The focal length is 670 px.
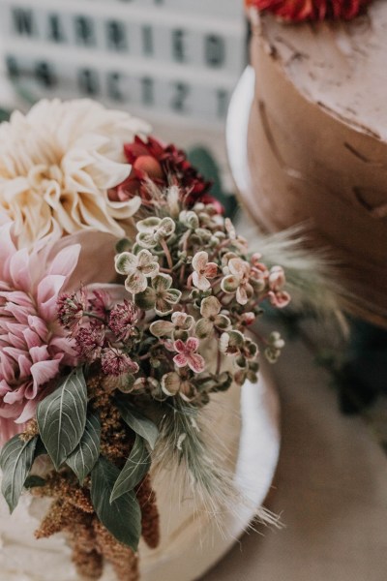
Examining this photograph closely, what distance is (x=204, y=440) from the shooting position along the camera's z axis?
54cm

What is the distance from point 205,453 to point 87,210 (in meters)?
0.22

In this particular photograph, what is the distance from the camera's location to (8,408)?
48 centimetres

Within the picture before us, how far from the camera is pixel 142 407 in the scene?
1.73 ft

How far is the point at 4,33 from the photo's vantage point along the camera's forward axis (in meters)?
1.31

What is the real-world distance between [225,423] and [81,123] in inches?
12.2

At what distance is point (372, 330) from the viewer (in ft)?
3.00

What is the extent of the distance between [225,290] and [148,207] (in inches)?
4.9

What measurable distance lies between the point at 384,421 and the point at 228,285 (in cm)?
47

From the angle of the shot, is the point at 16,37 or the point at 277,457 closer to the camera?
the point at 277,457

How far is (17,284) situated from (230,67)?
88 centimetres

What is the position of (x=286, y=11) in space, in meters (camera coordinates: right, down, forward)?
(0.10, -0.29, 0.70)

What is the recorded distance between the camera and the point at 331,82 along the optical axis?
2.15ft

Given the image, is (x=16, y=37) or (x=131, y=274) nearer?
(x=131, y=274)

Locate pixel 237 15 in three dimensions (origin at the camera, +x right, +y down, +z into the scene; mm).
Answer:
(77, -479, 1162)

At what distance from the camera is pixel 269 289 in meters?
0.57

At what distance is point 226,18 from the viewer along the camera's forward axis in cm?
117

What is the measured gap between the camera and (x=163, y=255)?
53cm

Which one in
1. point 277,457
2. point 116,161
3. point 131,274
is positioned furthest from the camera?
point 277,457

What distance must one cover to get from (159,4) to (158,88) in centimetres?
17

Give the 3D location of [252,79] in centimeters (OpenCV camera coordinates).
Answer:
(8, -29, 92)

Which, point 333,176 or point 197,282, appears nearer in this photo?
point 197,282

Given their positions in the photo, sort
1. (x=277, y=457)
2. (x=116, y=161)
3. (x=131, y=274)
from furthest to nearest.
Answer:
(x=277, y=457)
(x=116, y=161)
(x=131, y=274)
